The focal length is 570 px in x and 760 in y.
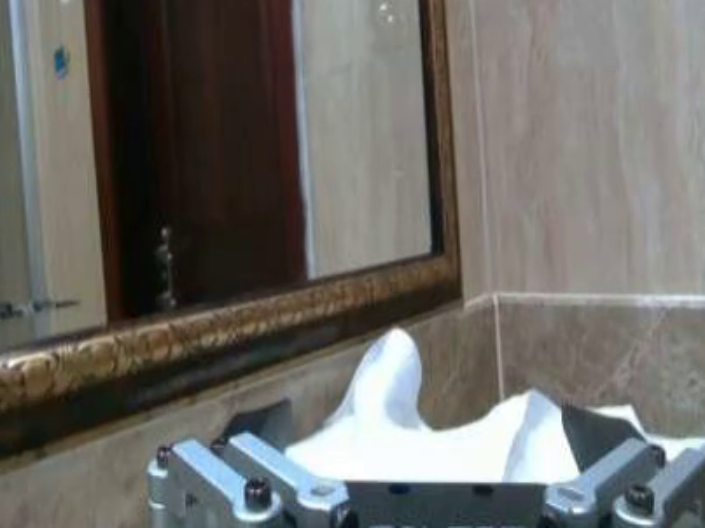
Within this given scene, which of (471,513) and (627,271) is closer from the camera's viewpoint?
(471,513)

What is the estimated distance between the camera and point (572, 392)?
2.180ft

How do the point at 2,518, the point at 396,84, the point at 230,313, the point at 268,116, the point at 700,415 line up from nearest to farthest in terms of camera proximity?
the point at 2,518 → the point at 230,313 → the point at 700,415 → the point at 396,84 → the point at 268,116

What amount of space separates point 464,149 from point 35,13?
5.066 feet

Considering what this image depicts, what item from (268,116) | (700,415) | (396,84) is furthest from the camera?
(268,116)

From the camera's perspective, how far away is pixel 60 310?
1.701 meters

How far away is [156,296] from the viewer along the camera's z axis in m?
1.454

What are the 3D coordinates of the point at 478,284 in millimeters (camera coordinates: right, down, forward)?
(160, 18, 722)

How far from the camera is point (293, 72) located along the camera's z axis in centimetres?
103.4

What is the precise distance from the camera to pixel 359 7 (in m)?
0.895

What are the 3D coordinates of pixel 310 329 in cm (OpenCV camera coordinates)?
(-3.4, 3.9, 47.4)

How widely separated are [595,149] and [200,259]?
95.3 centimetres

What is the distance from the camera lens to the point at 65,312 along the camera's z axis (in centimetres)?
167.6

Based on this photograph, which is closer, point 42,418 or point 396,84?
point 42,418

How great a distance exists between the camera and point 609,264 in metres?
0.633

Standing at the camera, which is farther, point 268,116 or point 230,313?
point 268,116

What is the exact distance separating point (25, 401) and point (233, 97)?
3.086 ft

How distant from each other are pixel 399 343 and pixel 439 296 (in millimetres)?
127

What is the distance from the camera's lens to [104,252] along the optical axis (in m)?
1.441

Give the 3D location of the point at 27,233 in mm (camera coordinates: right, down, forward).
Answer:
(-965, -71, 1773)

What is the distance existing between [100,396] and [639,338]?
52.9 cm

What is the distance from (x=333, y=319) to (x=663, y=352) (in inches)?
14.36

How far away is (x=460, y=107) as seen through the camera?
73.8 cm
